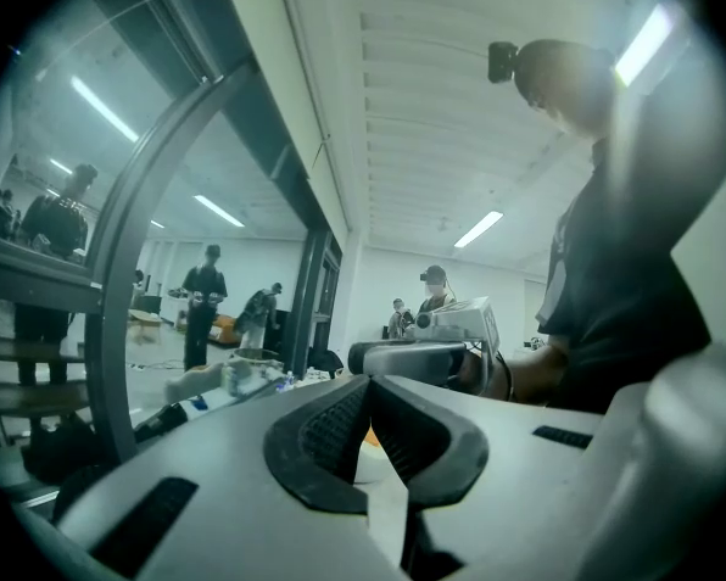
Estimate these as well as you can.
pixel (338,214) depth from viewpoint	225.3 cm.
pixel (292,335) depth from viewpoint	186.9 cm.
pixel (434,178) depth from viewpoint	199.7 cm.
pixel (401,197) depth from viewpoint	250.4 cm.
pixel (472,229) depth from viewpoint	231.5 cm.
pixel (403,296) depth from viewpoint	378.3 cm.
